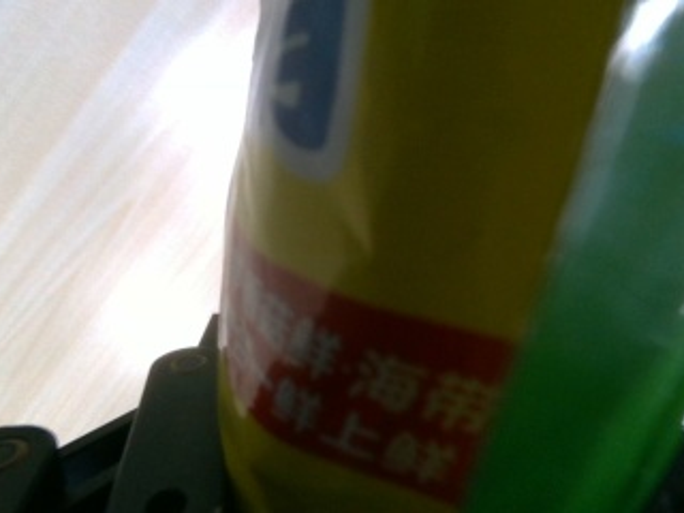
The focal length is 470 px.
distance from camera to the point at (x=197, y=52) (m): 0.240
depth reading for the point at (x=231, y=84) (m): 0.278
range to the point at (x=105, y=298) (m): 0.303
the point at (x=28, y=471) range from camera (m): 0.058
